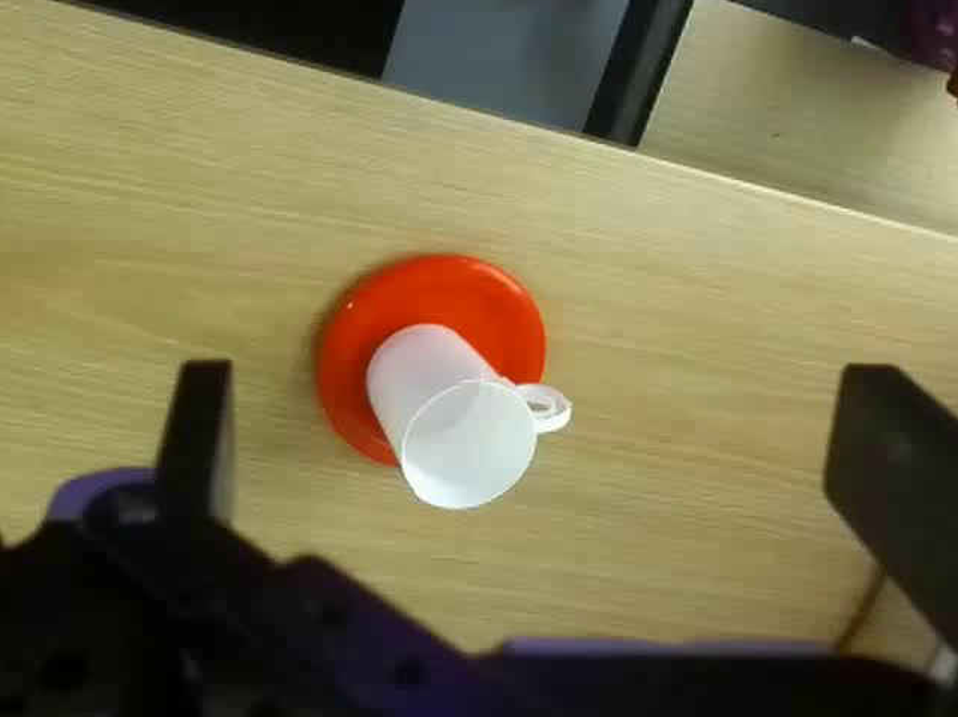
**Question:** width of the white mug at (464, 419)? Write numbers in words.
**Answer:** ten centimetres

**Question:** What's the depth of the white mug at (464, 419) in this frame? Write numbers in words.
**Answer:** fifty-five centimetres

